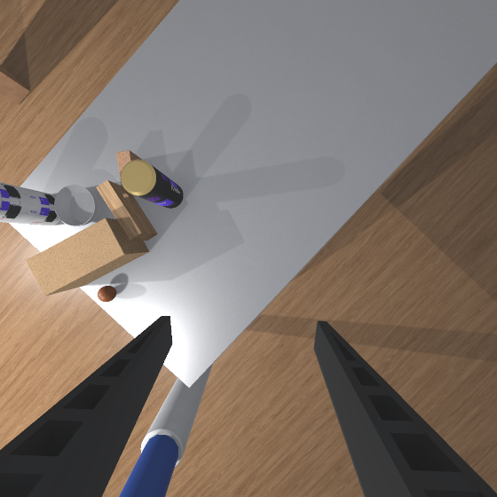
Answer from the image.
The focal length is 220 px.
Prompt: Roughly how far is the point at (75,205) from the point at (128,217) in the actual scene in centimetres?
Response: 15.8 cm.

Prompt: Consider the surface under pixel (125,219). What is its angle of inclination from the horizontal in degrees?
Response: 1°.

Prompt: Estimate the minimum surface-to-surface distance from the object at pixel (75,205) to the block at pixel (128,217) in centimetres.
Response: 3.3 cm.

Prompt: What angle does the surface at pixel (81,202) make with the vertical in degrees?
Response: 90°.

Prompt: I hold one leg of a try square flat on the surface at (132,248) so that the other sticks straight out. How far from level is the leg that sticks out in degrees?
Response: 0°.

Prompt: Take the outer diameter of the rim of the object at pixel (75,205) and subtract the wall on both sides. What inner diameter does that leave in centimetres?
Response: 7.8 cm.

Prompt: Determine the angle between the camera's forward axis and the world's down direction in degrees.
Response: 2°.

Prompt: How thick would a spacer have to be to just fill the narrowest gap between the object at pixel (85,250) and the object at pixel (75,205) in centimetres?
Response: 3.1 cm.

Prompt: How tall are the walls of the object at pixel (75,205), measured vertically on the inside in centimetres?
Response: 2.5 cm.

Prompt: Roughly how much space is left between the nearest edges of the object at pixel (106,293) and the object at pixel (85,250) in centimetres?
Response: 2.2 cm.

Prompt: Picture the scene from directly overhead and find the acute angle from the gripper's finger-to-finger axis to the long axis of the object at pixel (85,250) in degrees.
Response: 29°.

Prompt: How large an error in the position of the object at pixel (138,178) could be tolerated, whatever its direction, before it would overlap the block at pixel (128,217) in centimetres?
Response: 4.1 cm.

